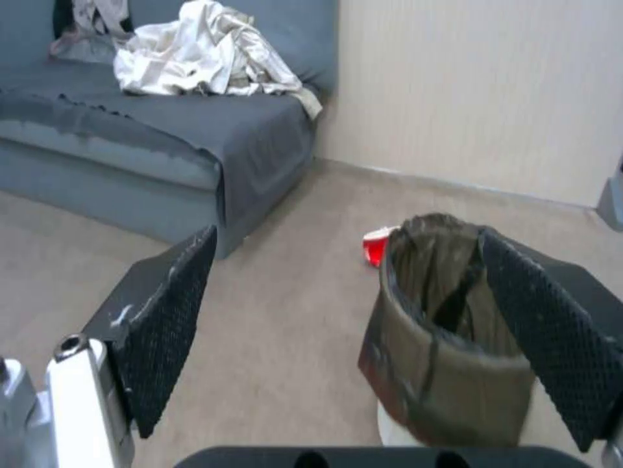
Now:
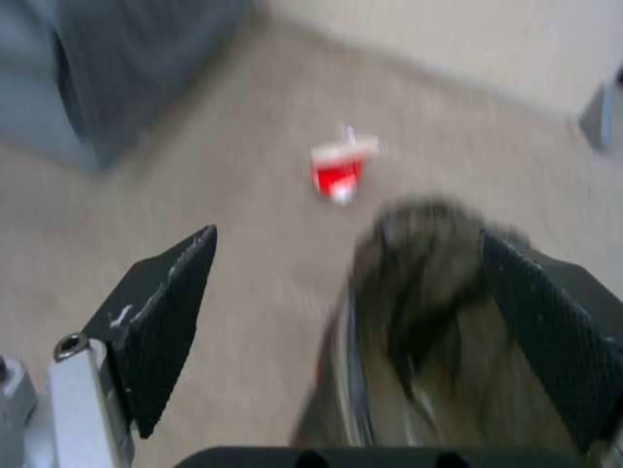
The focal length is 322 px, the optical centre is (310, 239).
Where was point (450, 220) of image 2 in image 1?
[447, 223]
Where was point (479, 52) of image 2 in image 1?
[494, 166]
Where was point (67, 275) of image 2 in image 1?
[208, 311]
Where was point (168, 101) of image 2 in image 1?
[263, 215]
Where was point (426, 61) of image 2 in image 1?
[451, 179]
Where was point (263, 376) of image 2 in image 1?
[338, 369]
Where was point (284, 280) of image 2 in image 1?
[349, 316]
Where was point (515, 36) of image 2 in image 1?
[520, 149]
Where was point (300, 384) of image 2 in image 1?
[365, 375]
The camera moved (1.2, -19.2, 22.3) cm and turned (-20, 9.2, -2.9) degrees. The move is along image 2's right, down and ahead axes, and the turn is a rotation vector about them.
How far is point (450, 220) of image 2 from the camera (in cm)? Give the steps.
Same point in image 1: (447, 223)
Lens distortion: small
Corrected for the turn = (447, 223) rotated by (20, -9.2, 2.9) degrees = (400, 114)
Parallax in y = 114 - 220 = -106 px
Pixels from centre = 114 - 239 = -125 px
Depth = (focal length × move down - pixels from centre × move ahead) / parallax = (322 × (-19.2) - (-125) × 22.3) / (-106) = (-6182.4 - (-2787.5)) / (-106) = -3394.9 / (-106) = 32.0 cm
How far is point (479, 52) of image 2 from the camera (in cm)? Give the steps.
Same point in image 1: (494, 166)
Lens distortion: small, but non-square pixels can throw off triangulation
Depth ≈ 105.8 cm
